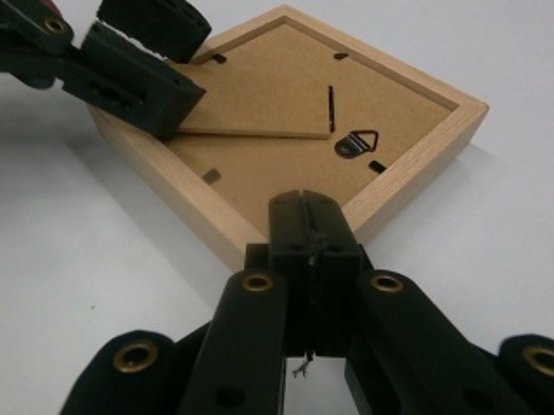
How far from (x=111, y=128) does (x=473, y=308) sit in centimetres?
15.2

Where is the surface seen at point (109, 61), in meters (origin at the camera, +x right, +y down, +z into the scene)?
(-0.052, -0.045, 0.114)

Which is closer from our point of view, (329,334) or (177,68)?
(329,334)

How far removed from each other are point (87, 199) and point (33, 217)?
0.022m

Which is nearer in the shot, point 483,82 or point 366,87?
point 366,87

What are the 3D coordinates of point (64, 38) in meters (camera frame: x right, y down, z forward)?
(-0.059, -0.047, 0.102)

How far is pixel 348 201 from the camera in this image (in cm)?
12.2

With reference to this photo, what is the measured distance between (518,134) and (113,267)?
19.9cm

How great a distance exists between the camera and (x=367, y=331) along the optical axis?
0.064 metres

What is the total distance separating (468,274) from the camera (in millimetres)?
143

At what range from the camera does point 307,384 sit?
0.117 meters

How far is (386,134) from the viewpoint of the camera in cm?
14.9

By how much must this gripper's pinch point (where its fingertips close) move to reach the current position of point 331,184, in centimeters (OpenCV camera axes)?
(1.4, -1.5, 2.0)

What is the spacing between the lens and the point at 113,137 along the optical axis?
0.154 metres

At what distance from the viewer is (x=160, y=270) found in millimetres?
141

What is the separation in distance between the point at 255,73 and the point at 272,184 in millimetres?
66

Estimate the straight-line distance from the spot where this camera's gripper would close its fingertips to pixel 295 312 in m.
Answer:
0.041

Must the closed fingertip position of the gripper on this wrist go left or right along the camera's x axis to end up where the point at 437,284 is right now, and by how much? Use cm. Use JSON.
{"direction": "right", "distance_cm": 5.4}

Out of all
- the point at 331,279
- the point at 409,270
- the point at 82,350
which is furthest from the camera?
the point at 409,270

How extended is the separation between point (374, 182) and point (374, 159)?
17 mm

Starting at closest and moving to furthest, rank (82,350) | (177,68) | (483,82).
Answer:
(82,350)
(177,68)
(483,82)

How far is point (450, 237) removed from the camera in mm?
153

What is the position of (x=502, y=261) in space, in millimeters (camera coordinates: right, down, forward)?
(86, 21, 147)

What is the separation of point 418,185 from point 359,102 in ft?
0.147

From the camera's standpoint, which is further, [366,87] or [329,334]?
[366,87]

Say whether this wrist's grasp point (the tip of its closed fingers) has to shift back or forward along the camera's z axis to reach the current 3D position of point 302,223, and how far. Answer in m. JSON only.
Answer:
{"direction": "back", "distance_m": 0.034}

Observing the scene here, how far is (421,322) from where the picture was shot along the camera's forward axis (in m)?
0.059
